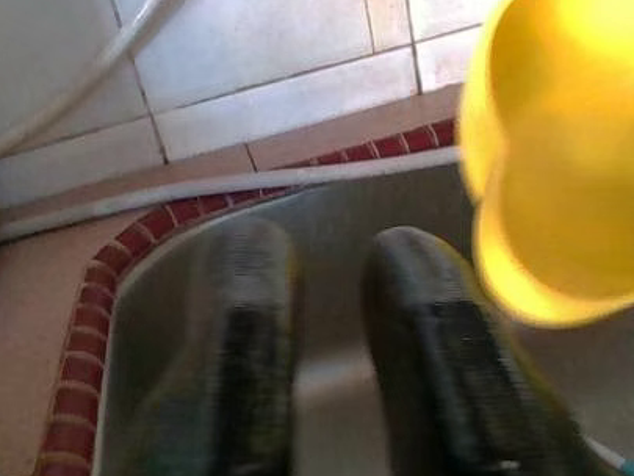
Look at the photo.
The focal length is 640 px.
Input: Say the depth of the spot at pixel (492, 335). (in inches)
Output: 2.7 in
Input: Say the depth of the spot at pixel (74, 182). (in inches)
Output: 17.0 in
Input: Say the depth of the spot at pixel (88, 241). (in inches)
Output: 14.1 in
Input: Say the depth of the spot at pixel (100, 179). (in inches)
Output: 17.2 in
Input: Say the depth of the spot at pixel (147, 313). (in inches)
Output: 13.2 in
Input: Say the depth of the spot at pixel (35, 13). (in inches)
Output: 15.2 in
